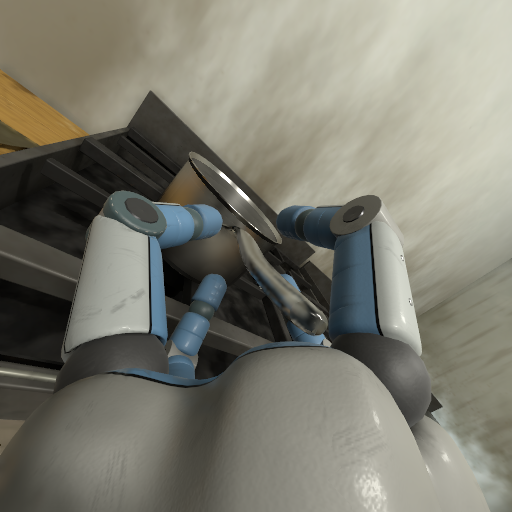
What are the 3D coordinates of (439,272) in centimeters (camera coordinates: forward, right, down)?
(133.9, 120.0, 10.8)

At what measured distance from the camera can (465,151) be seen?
0.864 metres

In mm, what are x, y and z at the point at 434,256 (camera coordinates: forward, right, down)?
(1230, 1072, 3)

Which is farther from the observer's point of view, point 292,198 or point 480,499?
point 292,198

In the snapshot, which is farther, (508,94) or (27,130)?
(508,94)

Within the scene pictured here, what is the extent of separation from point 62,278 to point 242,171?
649mm

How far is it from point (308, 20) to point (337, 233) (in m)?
0.769

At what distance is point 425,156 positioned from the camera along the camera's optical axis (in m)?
0.837

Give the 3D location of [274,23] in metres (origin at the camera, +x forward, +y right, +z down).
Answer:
(0.527, 0.048, -0.598)

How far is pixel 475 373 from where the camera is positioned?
1.282 meters

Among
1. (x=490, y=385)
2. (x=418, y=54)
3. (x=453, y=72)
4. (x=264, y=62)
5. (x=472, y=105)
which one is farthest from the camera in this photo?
(x=490, y=385)

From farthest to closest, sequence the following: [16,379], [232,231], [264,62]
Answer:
[264,62], [232,231], [16,379]

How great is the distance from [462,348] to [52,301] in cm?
205.7

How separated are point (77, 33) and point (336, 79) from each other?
2.204ft

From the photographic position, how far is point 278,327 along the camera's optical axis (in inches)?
15.00

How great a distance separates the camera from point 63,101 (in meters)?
0.524

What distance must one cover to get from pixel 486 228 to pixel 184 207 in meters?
1.749

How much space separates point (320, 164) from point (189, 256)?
69.4 centimetres

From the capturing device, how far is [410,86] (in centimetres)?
67.8

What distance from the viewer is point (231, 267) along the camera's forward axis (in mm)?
271

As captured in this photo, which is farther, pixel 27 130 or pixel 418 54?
pixel 418 54

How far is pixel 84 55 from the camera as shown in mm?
488

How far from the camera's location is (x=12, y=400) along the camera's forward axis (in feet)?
0.382
